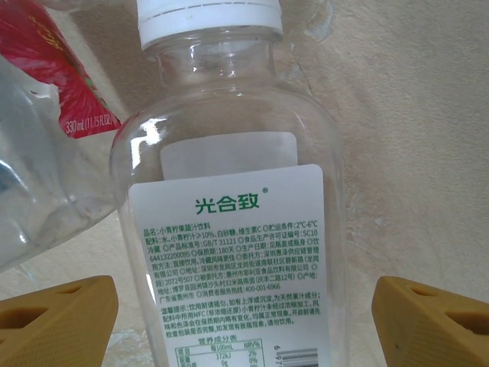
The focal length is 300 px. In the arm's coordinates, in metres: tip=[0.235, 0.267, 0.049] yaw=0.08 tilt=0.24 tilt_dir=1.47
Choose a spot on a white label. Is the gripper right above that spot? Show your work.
White label: at (229, 229)
Spot straight below the gripper: (244, 290)
Offset right in the picture ≈ -0.004 m
Offset up in the picture ≈ 0.022 m
Picture right, in the arm's axes = (cos(yaw), sin(yaw)) = (cos(0.08), sin(0.08)) = (0.997, 0.080)
Picture up, in the arm's axes = (-sin(yaw), cos(yaw)) = (-0.080, 0.997)
Move = offset right × picture right + offset up × picture up = -0.004 × (0.997, 0.080) + 0.022 × (-0.080, 0.997) = (-0.006, 0.022) m
Target = tip + move = (0.235, 0.267) + (-0.006, 0.022) = (0.229, 0.289) m
Distance to move = √((-0.006)² + 0.022²) = 0.023 m
Lined up (within 0.02 m)? 0.023 ≥ 0.02, so no
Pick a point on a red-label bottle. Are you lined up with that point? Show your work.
Red-label bottle: at (61, 84)
Spot straight below the gripper: (244, 290)
Offset right in the picture ≈ -0.048 m
Offset up in the picture ≈ 0.062 m
Picture right, in the arm's axes = (cos(yaw), sin(yaw)) = (cos(0.08), sin(0.08)) = (0.997, 0.080)
Picture up, in the arm's axes = (-sin(yaw), cos(yaw)) = (-0.080, 0.997)
Move = offset right × picture right + offset up × picture up = -0.048 × (0.997, 0.080) + 0.062 × (-0.080, 0.997) = (-0.053, 0.058) m
Target = tip + move = (0.235, 0.267) + (-0.053, 0.058) = (0.182, 0.325) m
Distance to move = √((-0.053)² + 0.058²) = 0.079 m
Lined up (within 0.02 m)? 0.079 ≥ 0.02, so no
